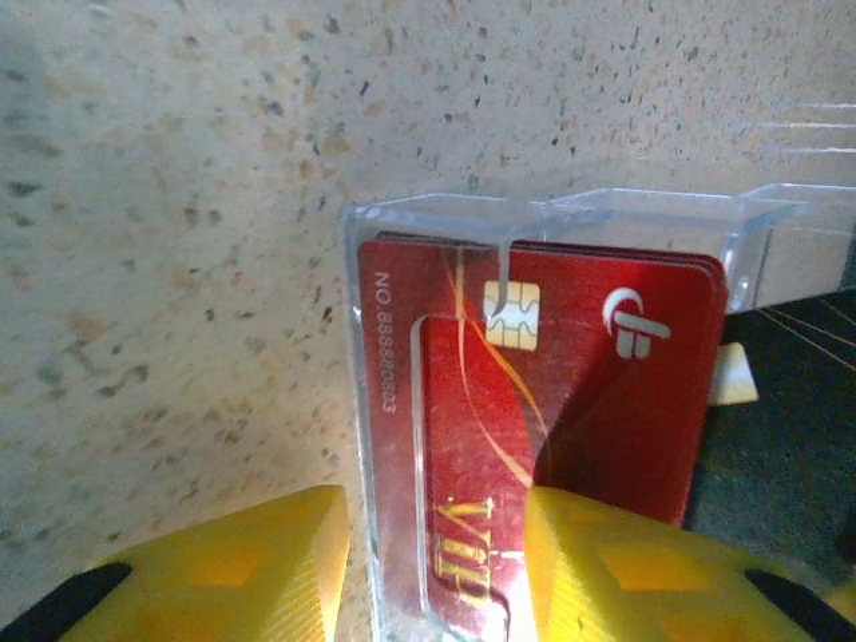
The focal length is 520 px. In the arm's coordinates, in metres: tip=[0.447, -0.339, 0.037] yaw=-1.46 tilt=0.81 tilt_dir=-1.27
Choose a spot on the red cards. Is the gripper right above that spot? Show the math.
Red cards: at (589, 387)
Spot straight below the gripper: (393, 484)
Gap right in the picture ≈ 0.014 m
Gap up in the picture ≈ 0.026 m
Picture right, in the arm's axes = (cos(yaw), sin(yaw)) = (cos(-1.46), sin(-1.46)) = (0.111, -0.994)
Picture up, in the arm's axes = (-sin(yaw), cos(yaw)) = (0.994, 0.111)
Move = gap right * picture right + gap up * picture up = 0.014 * (0.111, -0.994) + 0.026 * (0.994, 0.111) = (0.027, -0.011) m
New position = tip + move = (0.447, -0.339) + (0.027, -0.011) = (0.474, -0.350) m
Distance to move = sqrt(0.027^2 + (-0.011)^2) = 0.029 m
Lined up (within 0.02 m)? 0.029 >= 0.02, so no
